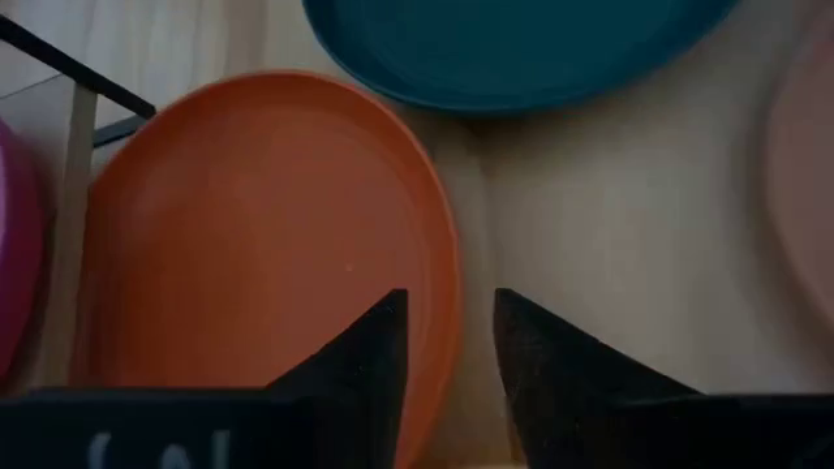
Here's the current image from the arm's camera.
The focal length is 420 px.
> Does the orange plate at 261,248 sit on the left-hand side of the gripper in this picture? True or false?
True
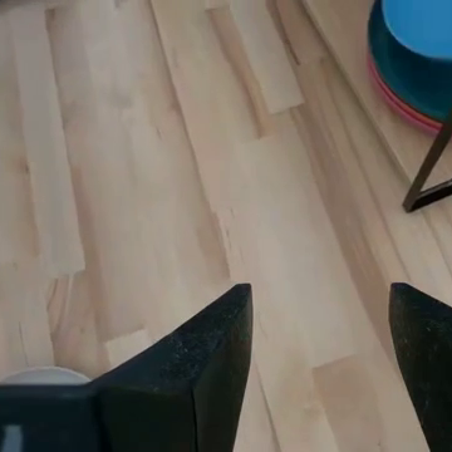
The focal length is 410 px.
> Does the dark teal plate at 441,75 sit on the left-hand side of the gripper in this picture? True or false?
False
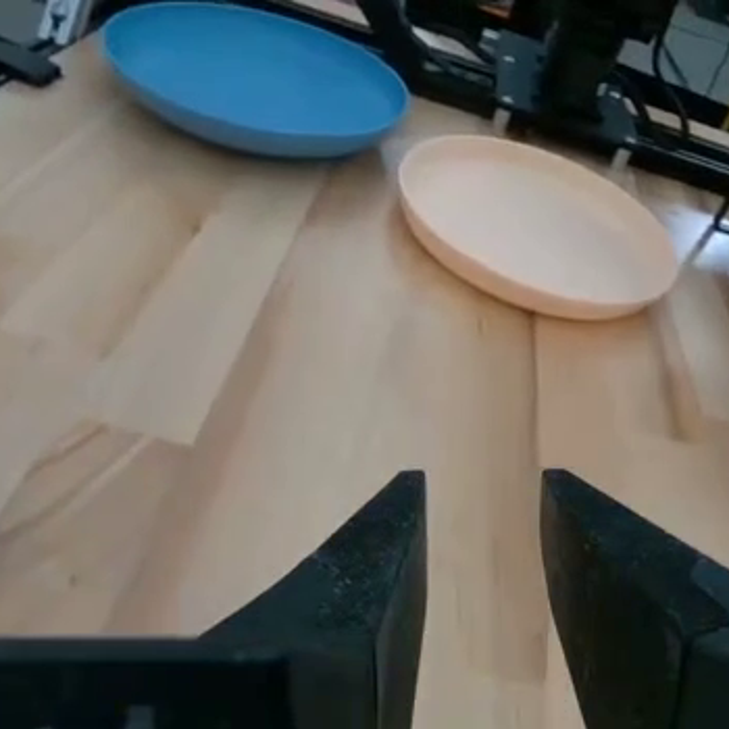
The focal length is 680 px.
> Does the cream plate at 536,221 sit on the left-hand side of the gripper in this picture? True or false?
False
